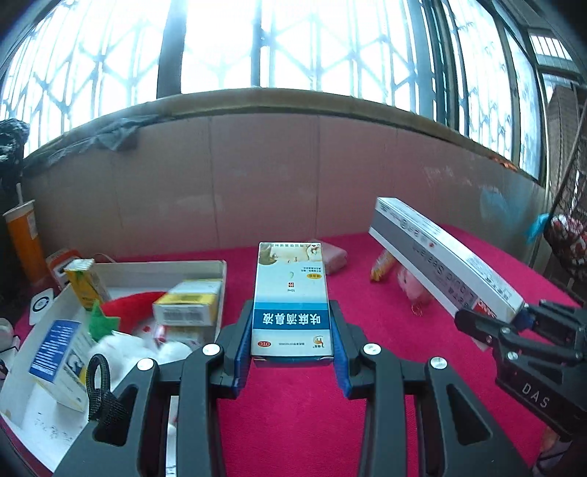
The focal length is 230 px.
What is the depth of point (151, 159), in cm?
31.1
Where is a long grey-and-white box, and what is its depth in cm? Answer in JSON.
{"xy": [440, 257], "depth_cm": 14.6}
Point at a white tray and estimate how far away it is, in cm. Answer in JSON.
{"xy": [206, 266], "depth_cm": 28.6}
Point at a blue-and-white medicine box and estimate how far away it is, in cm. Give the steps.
Pixel: (290, 301)
Opposite edges: (254, 300), (328, 300)
Apparent size = 328 - 254 = 74 px
Physical size ≈ 3.5 cm
Distance = focal length × physical size / apparent size = 230 × 3.5 / 74 = 10.9 cm
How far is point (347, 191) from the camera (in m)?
0.435
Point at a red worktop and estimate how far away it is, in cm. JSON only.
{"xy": [294, 411], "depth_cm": 14.6}
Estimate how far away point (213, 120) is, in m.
0.317
